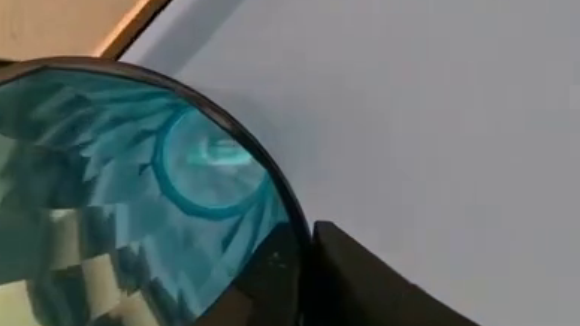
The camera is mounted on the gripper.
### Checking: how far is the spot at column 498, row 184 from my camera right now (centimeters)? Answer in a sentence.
Along the camera's viewing axis, the spot at column 498, row 184 is 24.5 centimetres out.

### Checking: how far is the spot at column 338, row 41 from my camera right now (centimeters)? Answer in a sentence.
Along the camera's viewing axis, the spot at column 338, row 41 is 24.4 centimetres out.

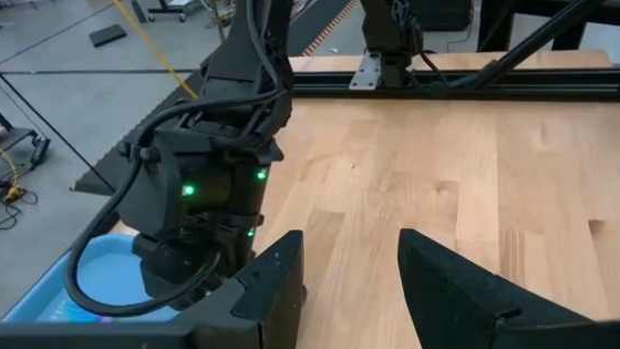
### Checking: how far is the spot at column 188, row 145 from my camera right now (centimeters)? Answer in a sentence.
Along the camera's viewing axis, the spot at column 188, row 145 is 26.7 centimetres out.

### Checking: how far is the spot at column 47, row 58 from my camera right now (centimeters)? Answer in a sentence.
Along the camera's viewing axis, the spot at column 47, row 58 is 418.6 centimetres out.

